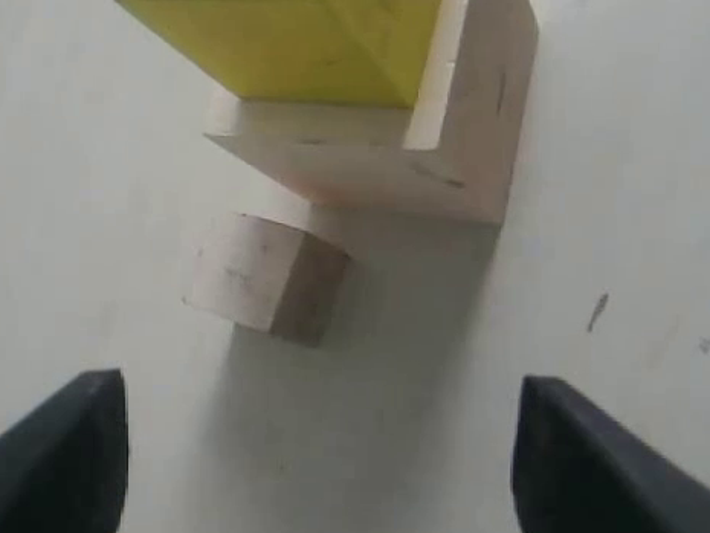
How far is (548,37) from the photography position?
0.28 meters

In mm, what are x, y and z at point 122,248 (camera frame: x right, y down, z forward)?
(-106, -8, 338)

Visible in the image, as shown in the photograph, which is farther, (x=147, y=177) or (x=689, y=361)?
(x=147, y=177)

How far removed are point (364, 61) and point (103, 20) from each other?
0.806 ft

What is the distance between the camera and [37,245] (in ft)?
1.18

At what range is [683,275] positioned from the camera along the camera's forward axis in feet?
0.80

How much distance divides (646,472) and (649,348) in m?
0.16

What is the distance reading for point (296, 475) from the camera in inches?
11.07

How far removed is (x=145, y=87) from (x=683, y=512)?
0.32m

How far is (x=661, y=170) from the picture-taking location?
0.25 meters

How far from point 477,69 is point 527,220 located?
0.07m

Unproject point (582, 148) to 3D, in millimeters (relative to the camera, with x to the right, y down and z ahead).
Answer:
(79, -41, 265)

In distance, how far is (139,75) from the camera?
1.170 feet

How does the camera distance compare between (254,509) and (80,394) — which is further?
(254,509)

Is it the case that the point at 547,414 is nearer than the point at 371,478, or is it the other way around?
the point at 547,414

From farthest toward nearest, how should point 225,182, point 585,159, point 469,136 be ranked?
point 225,182 → point 585,159 → point 469,136

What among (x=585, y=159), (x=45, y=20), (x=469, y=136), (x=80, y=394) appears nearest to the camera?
(x=80, y=394)

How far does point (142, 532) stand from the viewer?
30.2 cm

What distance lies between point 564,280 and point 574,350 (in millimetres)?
24

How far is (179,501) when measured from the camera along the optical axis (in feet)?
0.98

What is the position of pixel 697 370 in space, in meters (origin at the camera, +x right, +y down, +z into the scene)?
(0.104, 0.031, 0.238)

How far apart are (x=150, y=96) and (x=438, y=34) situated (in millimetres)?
190

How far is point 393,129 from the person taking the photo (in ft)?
0.67
